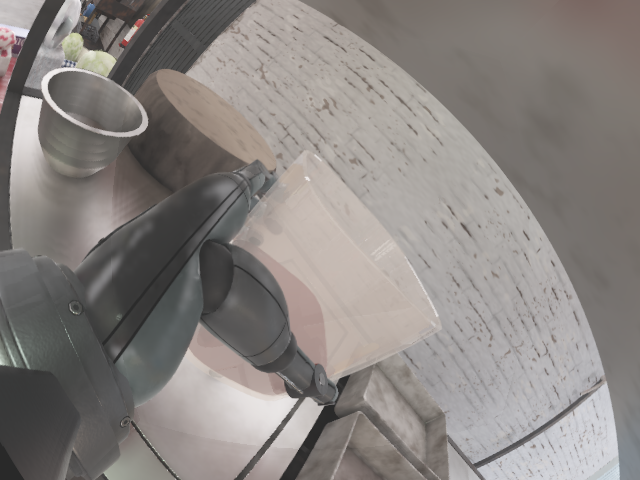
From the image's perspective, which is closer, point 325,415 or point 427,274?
point 325,415

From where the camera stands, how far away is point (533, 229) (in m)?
1.196

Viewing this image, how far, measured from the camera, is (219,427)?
0.821 feet

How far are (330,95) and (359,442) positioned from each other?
5.412 feet

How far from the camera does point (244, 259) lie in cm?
9.2

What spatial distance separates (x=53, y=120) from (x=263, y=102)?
160.1cm

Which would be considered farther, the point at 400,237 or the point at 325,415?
the point at 400,237

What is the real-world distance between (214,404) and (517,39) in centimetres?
42.7

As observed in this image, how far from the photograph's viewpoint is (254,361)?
107 mm

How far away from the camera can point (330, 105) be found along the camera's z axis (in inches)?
57.77

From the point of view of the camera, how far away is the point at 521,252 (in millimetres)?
1235

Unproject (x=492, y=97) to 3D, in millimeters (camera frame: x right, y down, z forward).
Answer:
(122, -101, 142)

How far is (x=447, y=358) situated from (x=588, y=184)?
166.5 cm

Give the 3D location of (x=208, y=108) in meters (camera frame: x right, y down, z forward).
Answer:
(-0.265, -0.312, 0.541)

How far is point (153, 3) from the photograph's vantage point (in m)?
1.851

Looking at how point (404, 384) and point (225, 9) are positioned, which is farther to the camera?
point (225, 9)

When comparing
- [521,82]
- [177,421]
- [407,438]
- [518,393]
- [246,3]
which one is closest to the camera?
[521,82]

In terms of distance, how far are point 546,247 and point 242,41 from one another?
2.522 metres

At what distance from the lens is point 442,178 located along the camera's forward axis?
4.371 feet

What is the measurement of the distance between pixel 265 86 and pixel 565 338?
266.9 cm

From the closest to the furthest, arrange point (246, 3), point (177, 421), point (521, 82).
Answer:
point (521, 82), point (177, 421), point (246, 3)

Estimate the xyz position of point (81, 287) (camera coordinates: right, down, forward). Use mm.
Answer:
(-59, 12, 47)

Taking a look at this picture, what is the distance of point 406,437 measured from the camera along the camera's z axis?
49.1 cm
